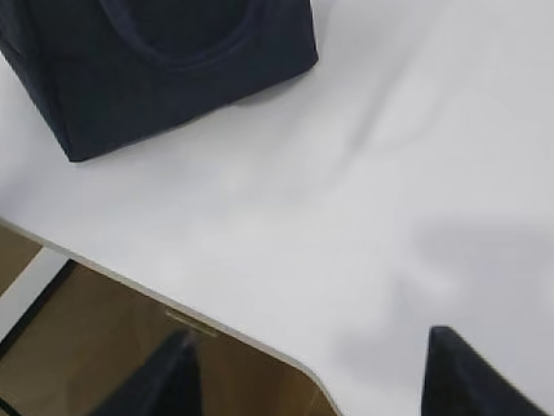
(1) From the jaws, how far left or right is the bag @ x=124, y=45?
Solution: 0.118 meters to the left
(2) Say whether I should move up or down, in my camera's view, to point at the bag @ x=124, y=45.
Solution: Up
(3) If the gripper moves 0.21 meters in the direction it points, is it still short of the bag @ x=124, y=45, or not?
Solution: Yes
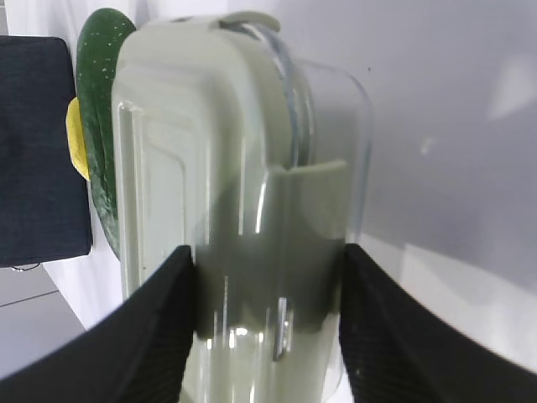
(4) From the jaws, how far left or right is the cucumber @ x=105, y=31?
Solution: 0.095 meters to the left
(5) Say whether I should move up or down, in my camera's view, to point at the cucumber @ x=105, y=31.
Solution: Up
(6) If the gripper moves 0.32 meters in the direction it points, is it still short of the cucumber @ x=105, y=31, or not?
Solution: No
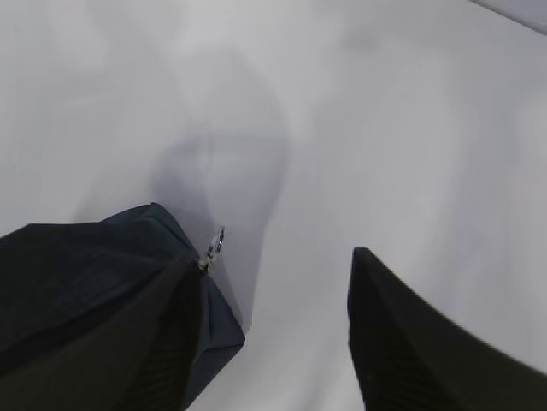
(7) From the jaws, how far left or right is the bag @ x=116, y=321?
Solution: 0.031 meters to the left
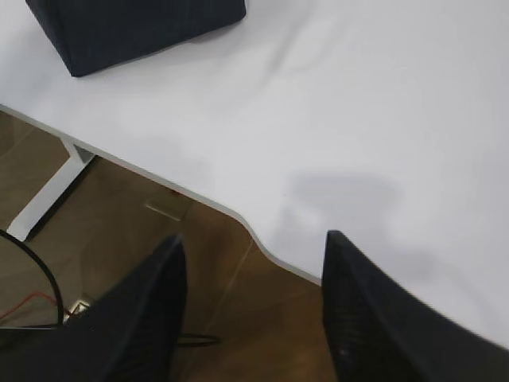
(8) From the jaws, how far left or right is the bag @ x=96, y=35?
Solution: 0.157 meters to the left
